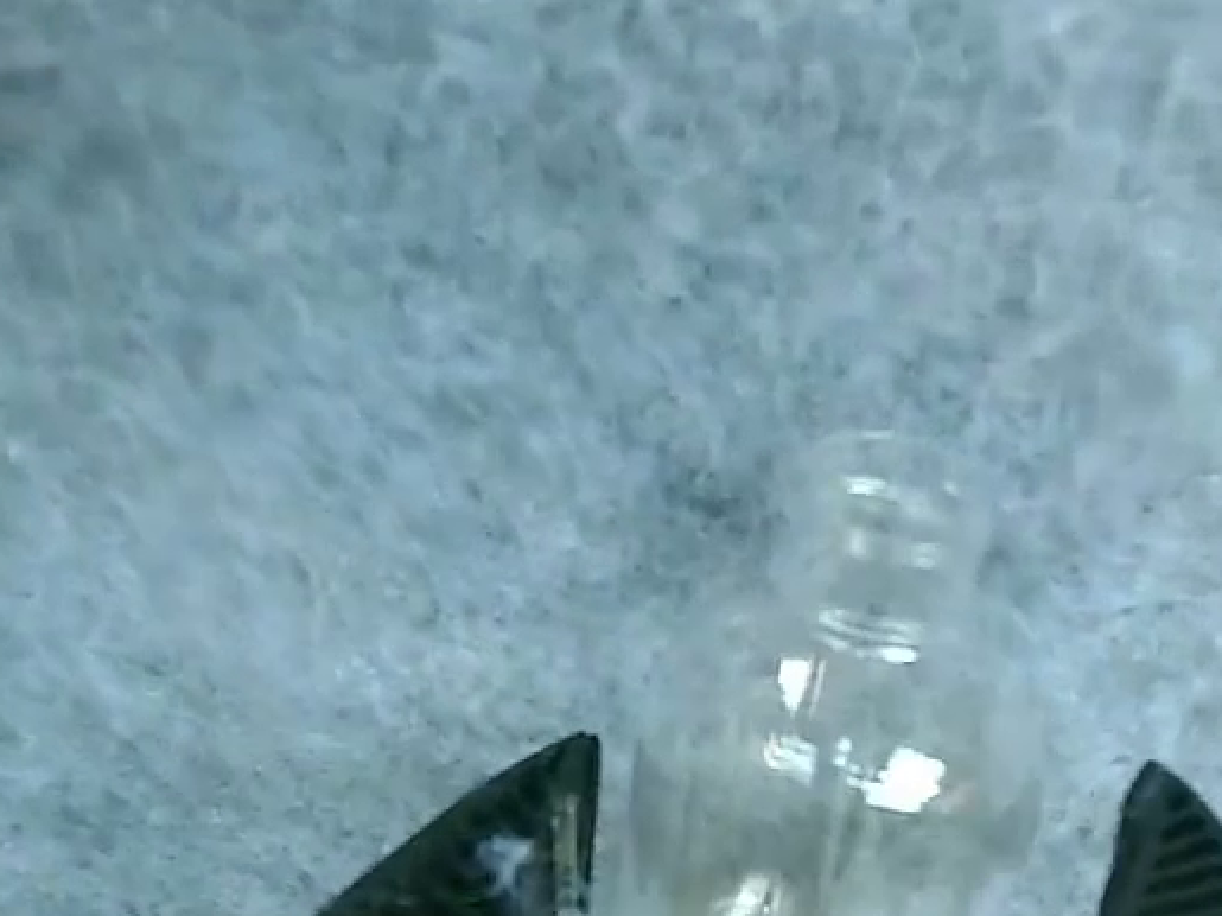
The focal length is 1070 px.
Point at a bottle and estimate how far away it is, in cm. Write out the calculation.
Location: (836, 812)
Endpoints: (635, 776), (1035, 805)
Size in the image = √((1035 - 635)² + (805 - 776)²) = 401 px
Actual size ≈ 4.9 cm
Depth = focal length · actual size / size in the image = 1070 · 4.9 / 401 = 13.1 cm
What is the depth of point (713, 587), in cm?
12.4
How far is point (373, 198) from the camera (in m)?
0.106
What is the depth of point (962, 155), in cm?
9.9
